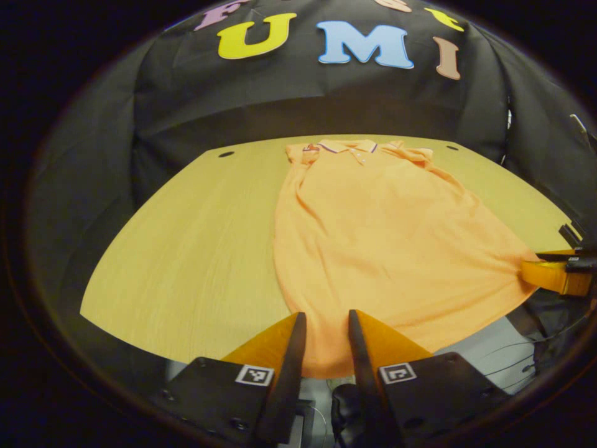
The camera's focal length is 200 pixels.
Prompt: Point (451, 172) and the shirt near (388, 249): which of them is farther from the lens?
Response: point (451, 172)

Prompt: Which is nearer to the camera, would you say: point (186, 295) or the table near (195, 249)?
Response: point (186, 295)

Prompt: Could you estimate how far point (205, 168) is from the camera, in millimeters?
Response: approximately 537 mm

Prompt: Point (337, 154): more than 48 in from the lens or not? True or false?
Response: false

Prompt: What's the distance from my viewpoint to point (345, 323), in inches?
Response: approximately 5.6 in

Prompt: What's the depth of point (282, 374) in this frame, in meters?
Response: approximately 0.064 m

